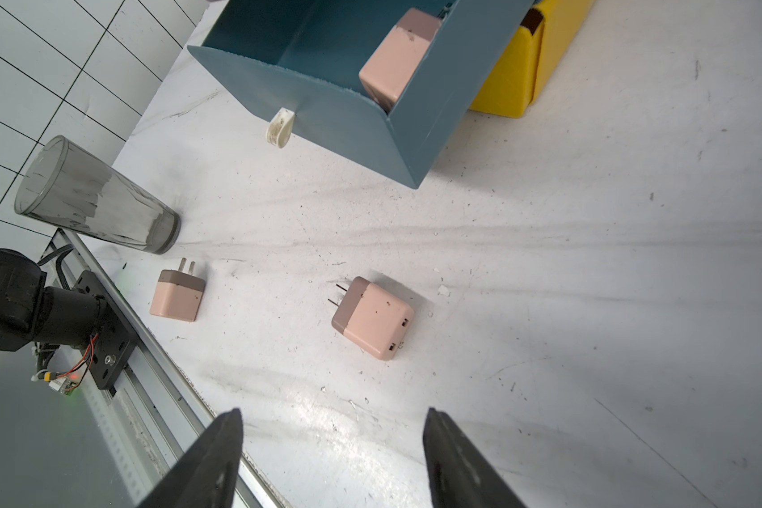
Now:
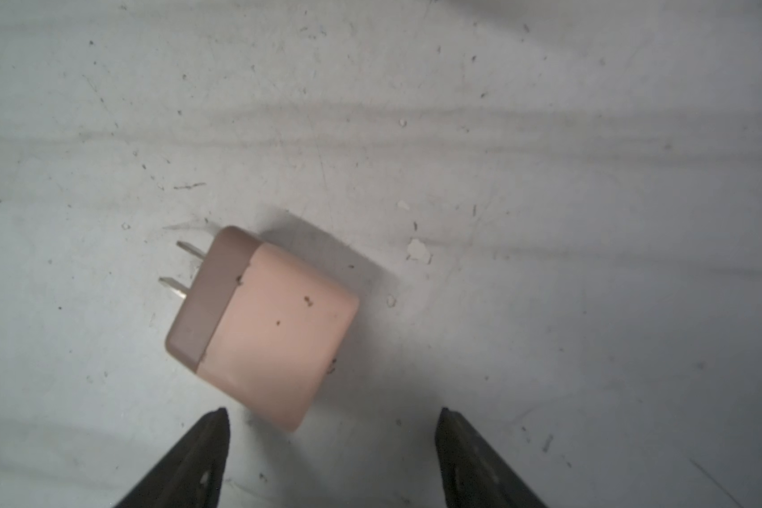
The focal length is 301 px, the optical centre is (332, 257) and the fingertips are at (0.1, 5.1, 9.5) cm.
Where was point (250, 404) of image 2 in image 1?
[364, 345]
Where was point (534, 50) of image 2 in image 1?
[497, 199]
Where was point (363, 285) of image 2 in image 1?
[416, 306]
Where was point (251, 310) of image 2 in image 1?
[366, 307]
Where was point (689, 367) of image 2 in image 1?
[588, 348]
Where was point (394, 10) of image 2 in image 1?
[432, 186]
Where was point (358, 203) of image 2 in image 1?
[414, 269]
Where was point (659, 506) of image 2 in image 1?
[577, 423]
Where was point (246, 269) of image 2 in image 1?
[364, 291]
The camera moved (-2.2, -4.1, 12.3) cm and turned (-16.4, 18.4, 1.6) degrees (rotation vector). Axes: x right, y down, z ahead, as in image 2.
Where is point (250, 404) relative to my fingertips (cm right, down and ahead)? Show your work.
Match in image 1: (364, 345)
Lens distortion: small
Without the rotation = (364, 345) rotated by (16.4, -18.4, -1.6) degrees = (267, 257)
Parallax in y = 257 − 404 = -147 px
Pixels from centre = 257 − 257 = 0 px
Depth = (focal length × move down − pixels from centre × move ahead) ÷ parallax = (301 × (-4.1) − 0 × 12.3) ÷ (-147) = (-1234.1 − 0) ÷ (-147) = -1234.1 ÷ (-147) = 8.4 cm
Right of the camera ≈ -2.3 cm
Down from the camera ≈ 3.8 cm
Offset = (right, down, depth) − fingertips = (-2.3, 3.8, 8.4) − (0.1, 5.1, 9.5) = (-2.4, -1.3, -1.1) cm
Would closing now pinch that exact spot? maybe
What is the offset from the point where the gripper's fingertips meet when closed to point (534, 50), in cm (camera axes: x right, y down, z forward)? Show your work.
Match in image 1: (497, 199)
Lens distortion: small
Without the rotation = (497, 199) rotated by (16.4, -18.4, -1.6) degrees = (393, 111)
Parallax in x = 393 − 534 = -141 px
Pixels from centre = 393 − 332 = 61 px
Depth = (focal length × move right − pixels from centre × move ahead) ÷ parallax = (301 × (-2.2) − 61 × 12.3) ÷ (-141) = (-662.2 − 750.3) ÷ (-141) = -1412.5 ÷ (-141) = 10.0 cm
Right of the camera ≈ 6.7 cm
Down from the camera ≈ -6.4 cm
Offset = (right, down, depth) − fingertips = (6.7, -6.4, 10.0) − (0.1, 5.1, 9.5) = (6.6, -11.5, 0.5) cm
Would closing now pinch that exact spot? no
